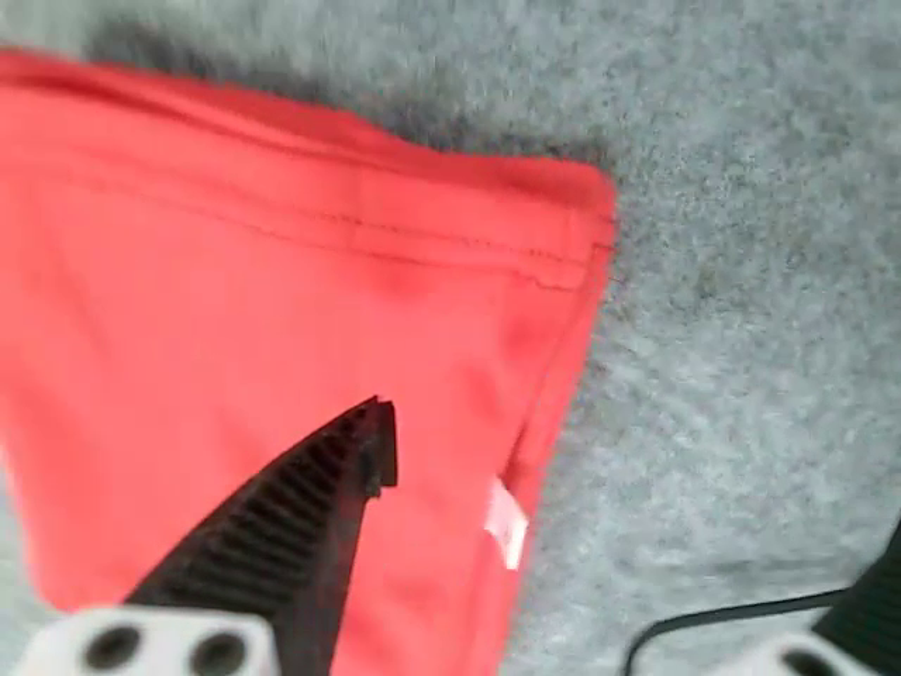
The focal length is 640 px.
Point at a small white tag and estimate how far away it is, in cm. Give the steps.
Pixel: (504, 523)
Opposite edges: (485, 521), (526, 528)
Apparent span = sqrt((526 - 485)^2 + (528 - 521)^2) = 42 px
Actual span: about 1.2 cm
Depth = focal length * actual span / apparent span = 640 * 1.2 / 42 = 18.3 cm
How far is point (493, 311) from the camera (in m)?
0.157
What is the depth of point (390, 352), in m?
0.166
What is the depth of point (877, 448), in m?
0.161
